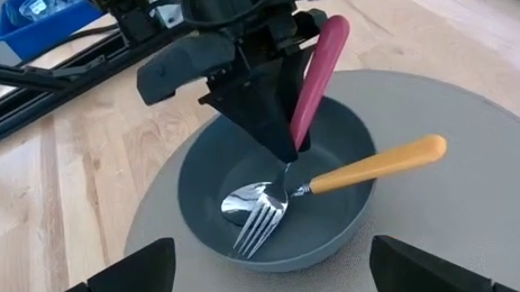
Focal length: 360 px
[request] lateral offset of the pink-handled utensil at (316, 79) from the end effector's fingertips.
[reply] right by 4 cm
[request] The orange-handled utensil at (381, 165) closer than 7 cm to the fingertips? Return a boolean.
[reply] false
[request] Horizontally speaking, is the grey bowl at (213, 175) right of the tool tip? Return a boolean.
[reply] false
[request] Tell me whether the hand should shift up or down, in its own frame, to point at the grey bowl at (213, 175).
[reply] down
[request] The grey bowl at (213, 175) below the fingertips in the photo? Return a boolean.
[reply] false
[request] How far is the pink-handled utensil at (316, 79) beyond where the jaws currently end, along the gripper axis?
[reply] 16 cm
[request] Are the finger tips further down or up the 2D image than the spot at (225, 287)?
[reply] up
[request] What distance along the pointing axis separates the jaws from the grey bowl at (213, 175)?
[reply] 23 cm
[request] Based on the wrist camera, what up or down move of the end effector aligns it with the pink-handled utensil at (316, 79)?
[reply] up by 4 cm
